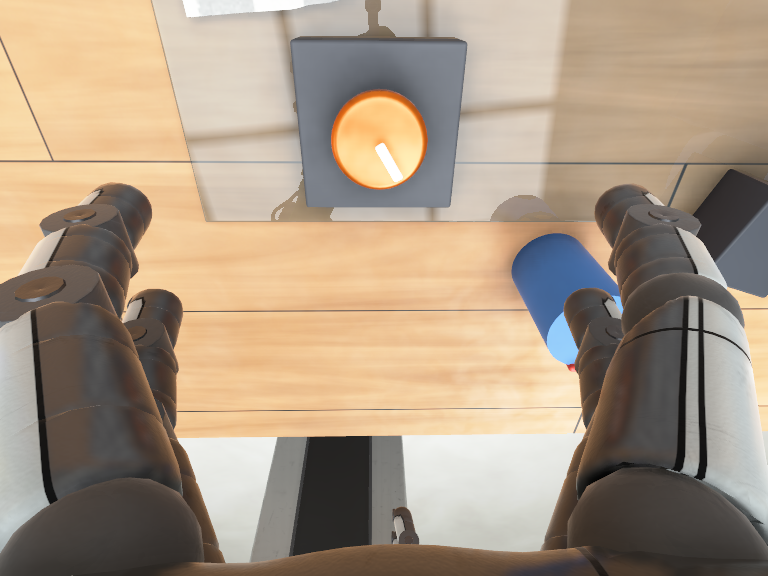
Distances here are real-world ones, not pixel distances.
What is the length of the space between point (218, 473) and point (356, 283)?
1.741 metres

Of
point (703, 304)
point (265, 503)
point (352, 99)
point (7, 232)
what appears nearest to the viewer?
point (703, 304)

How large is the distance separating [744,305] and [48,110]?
56.2 cm

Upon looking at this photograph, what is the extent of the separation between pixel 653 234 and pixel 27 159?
1.210 feet

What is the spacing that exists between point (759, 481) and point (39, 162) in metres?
0.384

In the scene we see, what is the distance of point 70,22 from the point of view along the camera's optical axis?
0.243 metres

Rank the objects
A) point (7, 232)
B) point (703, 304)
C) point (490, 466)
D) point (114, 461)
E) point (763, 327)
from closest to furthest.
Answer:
point (114, 461), point (703, 304), point (7, 232), point (763, 327), point (490, 466)

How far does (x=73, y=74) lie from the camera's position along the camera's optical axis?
25.8 centimetres

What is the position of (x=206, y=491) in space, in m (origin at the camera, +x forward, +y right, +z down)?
(1.824, -0.777, 0.890)

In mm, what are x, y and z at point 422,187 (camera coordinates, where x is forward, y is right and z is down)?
(280, 26, -68)

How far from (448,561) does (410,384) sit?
0.389 metres

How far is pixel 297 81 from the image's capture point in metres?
0.243

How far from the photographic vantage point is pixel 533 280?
11.92 inches

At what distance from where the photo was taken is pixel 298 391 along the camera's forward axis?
420mm

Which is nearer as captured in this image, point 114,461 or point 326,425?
point 114,461

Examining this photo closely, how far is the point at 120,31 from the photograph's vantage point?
0.807 ft

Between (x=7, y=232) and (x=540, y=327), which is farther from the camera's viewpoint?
(x=7, y=232)

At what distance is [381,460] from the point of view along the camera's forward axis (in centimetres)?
86.4

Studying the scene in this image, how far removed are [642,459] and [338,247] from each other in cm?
29.4

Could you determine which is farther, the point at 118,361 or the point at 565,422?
the point at 565,422

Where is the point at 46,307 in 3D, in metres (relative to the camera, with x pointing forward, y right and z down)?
(0.067, -0.054, 0.003)

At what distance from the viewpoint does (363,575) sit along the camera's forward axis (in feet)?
0.110

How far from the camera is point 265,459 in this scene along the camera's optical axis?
1.704m
